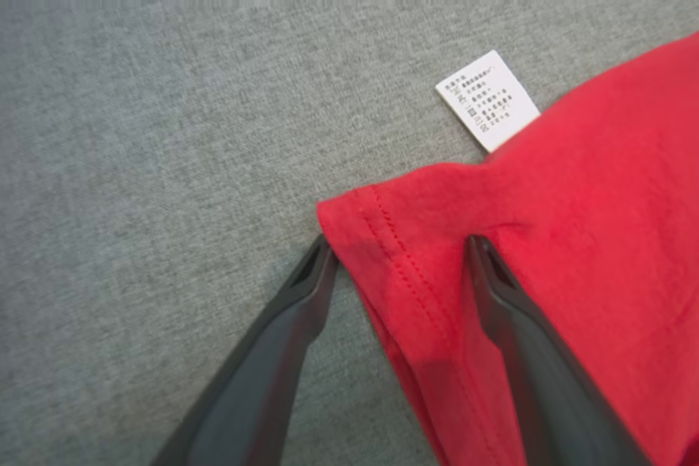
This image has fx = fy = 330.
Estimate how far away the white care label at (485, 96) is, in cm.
11.1
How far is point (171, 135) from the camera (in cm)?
9.6
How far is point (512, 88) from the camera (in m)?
0.111
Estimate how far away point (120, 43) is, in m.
0.099
